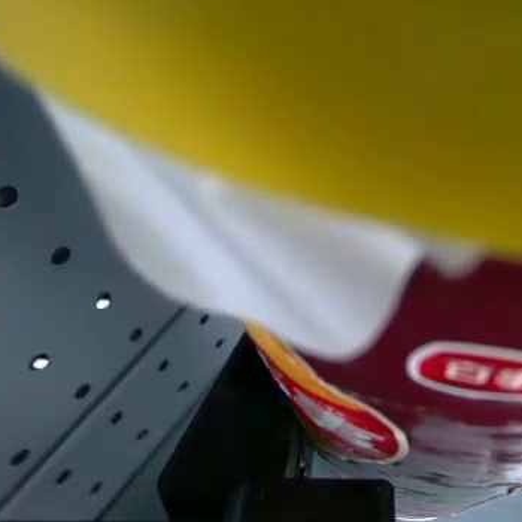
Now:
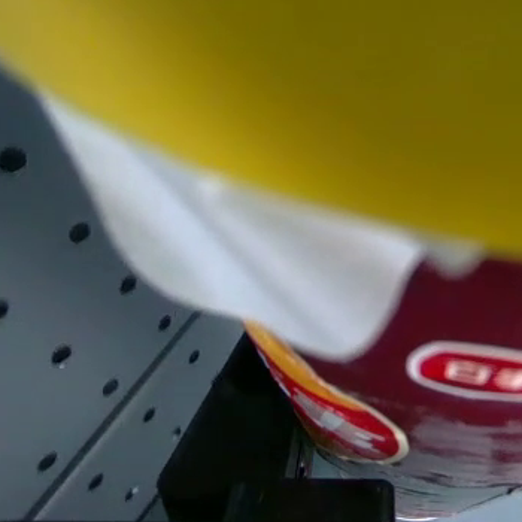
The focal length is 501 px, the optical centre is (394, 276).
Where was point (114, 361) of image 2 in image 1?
[86, 368]
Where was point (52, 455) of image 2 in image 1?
[24, 452]
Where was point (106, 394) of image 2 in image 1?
[79, 397]
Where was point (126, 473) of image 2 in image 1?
[92, 470]
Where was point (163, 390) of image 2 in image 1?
[132, 394]
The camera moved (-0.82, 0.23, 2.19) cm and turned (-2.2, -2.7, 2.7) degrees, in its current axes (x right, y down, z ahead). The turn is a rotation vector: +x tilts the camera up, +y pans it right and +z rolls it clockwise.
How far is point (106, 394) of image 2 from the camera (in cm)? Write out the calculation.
In image 1: (79, 397)
Lens distortion: small
Without the rotation = (79, 397) rotated by (2.2, 2.7, -2.7) degrees = (119, 387)
Parallax in x = 119 - 106 = 13 px
Pixels from centre = 119 - 394 = -275 px
Depth = (focal length * move right - pixels from centre * move ahead) / parallax = (501 * (-0.82) - (-275) * 2.19) / 13 = (-410.82 - (-602.25)) / 13 = 191.43 / 13 = 14.7 cm
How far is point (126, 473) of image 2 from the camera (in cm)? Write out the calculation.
In image 1: (92, 470)
Lens distortion: small
Without the rotation = (92, 470) rotated by (2.2, 2.7, -2.7) degrees = (136, 456)
Parallax in y = 456 - 473 = -17 px
Pixels from centre = 456 - 276 = 180 px
Depth = (focal length * move down - pixels from centre * move ahead) / parallax = (501 * 0.23 - 180 * 2.19) / (-17) = (115.23 - 394.2) / (-17) = -278.97 / (-17) = 16.4 cm
